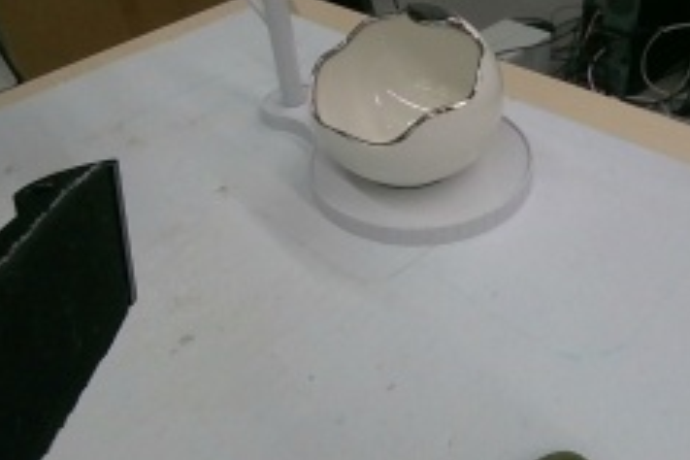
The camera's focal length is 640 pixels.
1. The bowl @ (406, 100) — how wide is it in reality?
5.1in
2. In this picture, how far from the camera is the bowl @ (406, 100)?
18.3in
